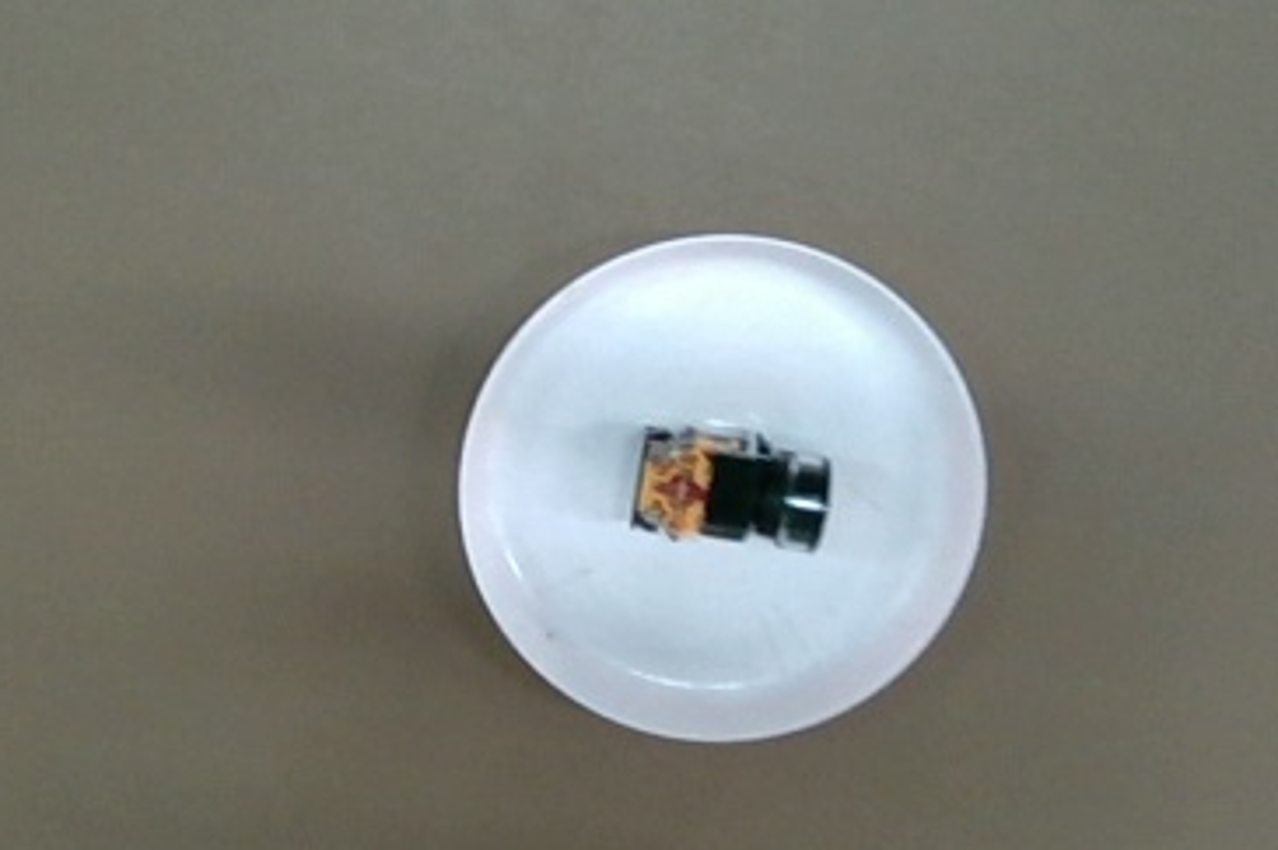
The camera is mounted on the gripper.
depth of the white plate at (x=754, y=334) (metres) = 0.48
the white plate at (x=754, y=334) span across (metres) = 0.18
